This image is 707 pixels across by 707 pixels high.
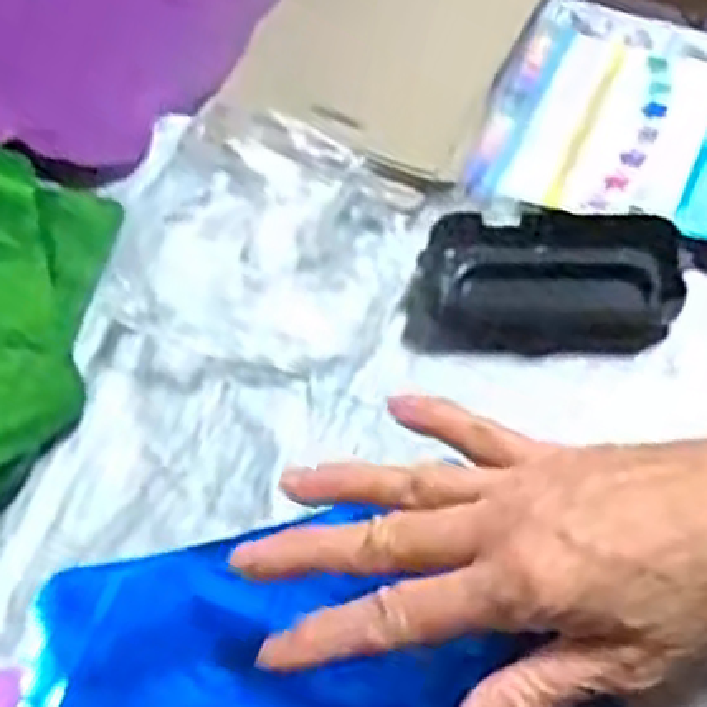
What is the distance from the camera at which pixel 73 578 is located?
450 millimetres

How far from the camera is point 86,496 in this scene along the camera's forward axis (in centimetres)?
47.2

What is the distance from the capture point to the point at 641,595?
12.76 inches

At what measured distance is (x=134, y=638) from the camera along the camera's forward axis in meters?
0.435

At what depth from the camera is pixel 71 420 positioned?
0.490 metres

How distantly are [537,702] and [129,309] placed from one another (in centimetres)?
25.4

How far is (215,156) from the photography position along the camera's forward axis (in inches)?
21.90

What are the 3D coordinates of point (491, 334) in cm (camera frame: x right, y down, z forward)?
(6.0, -0.8, 49.0)

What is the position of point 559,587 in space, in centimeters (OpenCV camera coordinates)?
(6.1, 6.9, 32.9)

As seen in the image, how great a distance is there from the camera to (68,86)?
0.606 m

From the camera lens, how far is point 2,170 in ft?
1.868

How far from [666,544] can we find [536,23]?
34.4 centimetres

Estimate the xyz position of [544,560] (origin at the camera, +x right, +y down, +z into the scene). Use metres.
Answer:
(0.057, 0.062, 0.332)

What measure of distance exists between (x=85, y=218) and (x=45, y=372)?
0.284ft

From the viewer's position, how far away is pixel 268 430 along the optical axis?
0.482 metres
